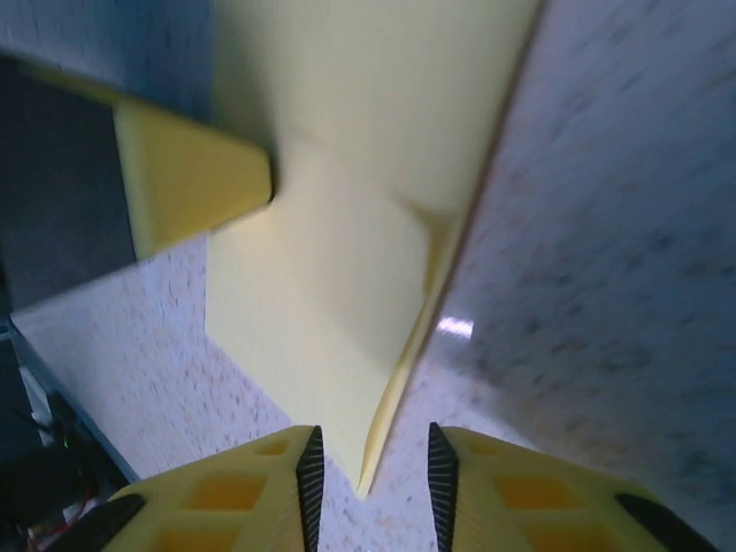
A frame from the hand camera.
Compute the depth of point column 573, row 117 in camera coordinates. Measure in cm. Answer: around 7.3 cm
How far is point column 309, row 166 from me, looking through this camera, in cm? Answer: around 11.9 cm
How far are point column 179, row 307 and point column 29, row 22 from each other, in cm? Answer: around 18.5 cm
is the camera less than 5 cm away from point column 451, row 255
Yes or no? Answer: no
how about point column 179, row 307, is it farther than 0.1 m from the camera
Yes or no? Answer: yes
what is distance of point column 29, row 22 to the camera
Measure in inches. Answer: around 9.5 in
